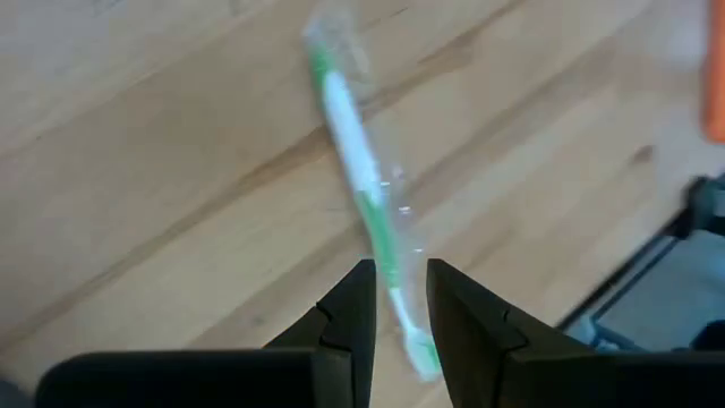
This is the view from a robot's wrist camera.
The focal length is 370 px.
Point x=165, y=39 sits 4.7 in from the camera.
The estimated depth of point x=51, y=230 from the camera is 4.8 in.
The camera's distance to point x=255, y=220 comes out to 6.0 in.
From the viewpoint of this photo, point x=109, y=238 is 5.1 in away.
Along the camera's viewing axis, point x=25, y=281 is 4.8 in out.
The camera is separated from point x=60, y=127 by 4.5 in.
Looking through the camera, point x=611, y=278 is about 12.0 in away.
